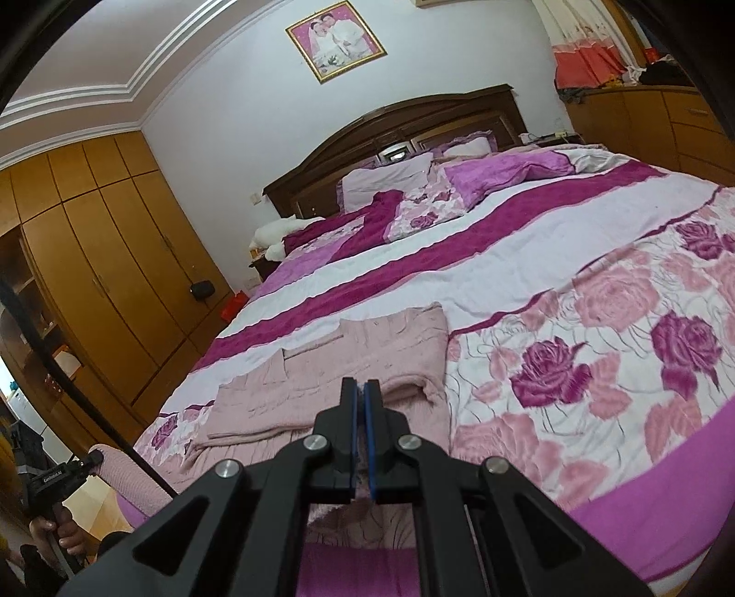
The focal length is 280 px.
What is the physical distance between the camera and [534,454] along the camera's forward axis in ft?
0.584

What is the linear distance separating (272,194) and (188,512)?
2301mm

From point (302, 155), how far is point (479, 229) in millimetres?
1765

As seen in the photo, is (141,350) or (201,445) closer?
(201,445)

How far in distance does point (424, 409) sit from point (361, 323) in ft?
0.794

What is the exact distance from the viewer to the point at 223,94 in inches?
63.15

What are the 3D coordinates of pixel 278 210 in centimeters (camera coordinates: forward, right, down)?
(209.4, -62.0, -83.3)

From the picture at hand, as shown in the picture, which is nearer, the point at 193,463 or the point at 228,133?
the point at 193,463

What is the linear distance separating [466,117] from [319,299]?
172.5 centimetres

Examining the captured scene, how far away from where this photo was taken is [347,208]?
1.813 m

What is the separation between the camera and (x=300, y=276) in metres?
1.121

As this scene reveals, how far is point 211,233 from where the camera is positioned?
7.603ft

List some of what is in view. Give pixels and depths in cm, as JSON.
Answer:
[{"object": "dark wooden headboard", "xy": [399, 133], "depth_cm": 164.3}]

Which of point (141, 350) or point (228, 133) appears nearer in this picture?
point (141, 350)

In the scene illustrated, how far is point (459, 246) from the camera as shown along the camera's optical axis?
57.7 centimetres

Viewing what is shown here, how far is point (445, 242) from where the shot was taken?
64.0 cm

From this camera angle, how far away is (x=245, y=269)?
2.465 meters

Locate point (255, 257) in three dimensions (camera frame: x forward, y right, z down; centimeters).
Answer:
(209.4, -78.8, -44.3)
